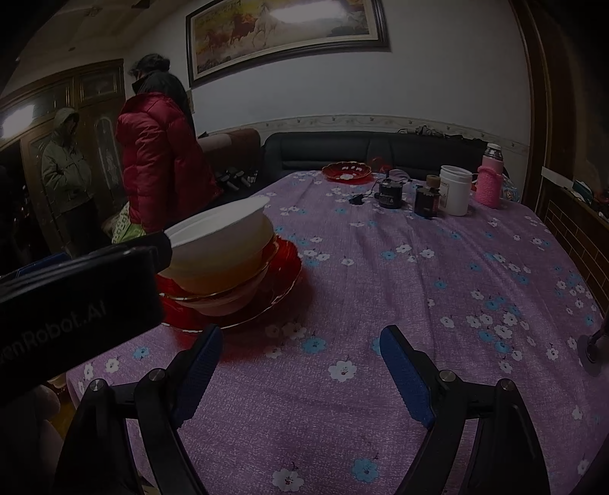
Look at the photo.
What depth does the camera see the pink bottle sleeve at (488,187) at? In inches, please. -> 18.8 inches
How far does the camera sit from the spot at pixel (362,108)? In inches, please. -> 58.0 inches
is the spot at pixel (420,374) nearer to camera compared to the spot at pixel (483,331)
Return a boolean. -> True
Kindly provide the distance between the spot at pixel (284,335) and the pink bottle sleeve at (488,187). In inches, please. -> 26.1 inches
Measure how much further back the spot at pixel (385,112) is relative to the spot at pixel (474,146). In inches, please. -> 10.7 inches
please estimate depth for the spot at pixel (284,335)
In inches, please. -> 9.9 inches
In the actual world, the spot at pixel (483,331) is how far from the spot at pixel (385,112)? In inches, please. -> 69.9 inches
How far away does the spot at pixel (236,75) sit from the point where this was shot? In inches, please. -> 63.1 inches
